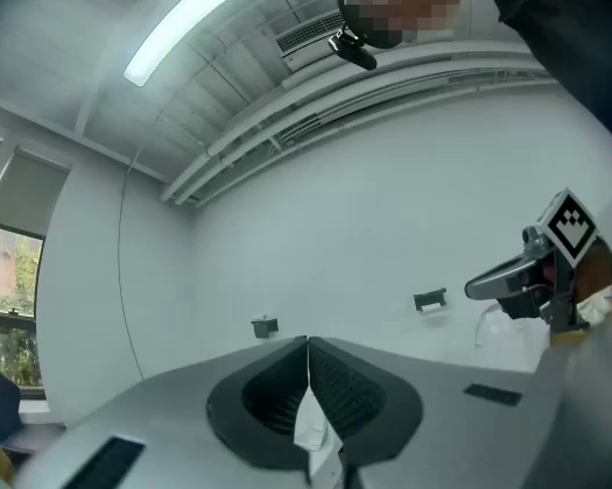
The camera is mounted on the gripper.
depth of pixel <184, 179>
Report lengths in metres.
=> 1.63 m
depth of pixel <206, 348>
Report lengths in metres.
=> 1.56 m
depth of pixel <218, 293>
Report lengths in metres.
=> 1.64 m
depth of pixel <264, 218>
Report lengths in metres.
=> 1.60 m
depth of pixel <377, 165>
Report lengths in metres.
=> 1.24 m
